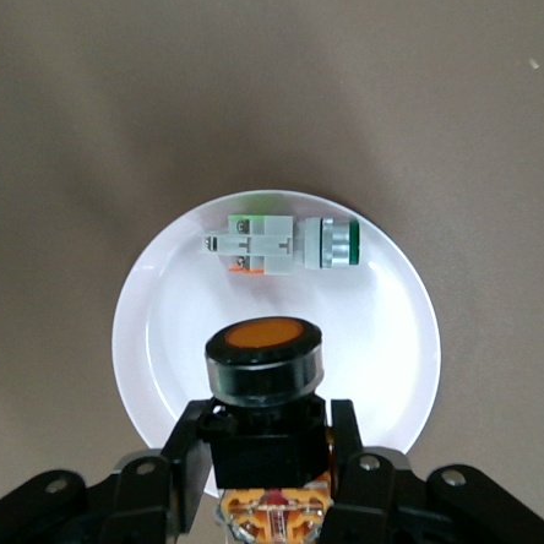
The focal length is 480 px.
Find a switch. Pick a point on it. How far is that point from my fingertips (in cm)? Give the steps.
Where the fingertips would meet: pixel (269, 424), depth ~ 16.4 cm
Switch: pixel (264, 390), depth ~ 12.9 cm
Ahead = object depth - fingertip depth = 12.9 - 16.4 = -3.5 cm
Right of the fingertips ~ 0.1 cm
Down from the fingertips ~ -2.2 cm
Distance = sqrt(ahead**2 + right**2 + down**2) = sqrt((-3.5)**2 + 0.1**2 + (-2.2)**2) = 4.1 cm
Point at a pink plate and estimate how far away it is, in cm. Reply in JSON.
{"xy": [396, 362], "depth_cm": 27.2}
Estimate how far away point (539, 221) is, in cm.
25.8
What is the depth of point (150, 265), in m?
0.268
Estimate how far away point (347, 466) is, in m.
0.115
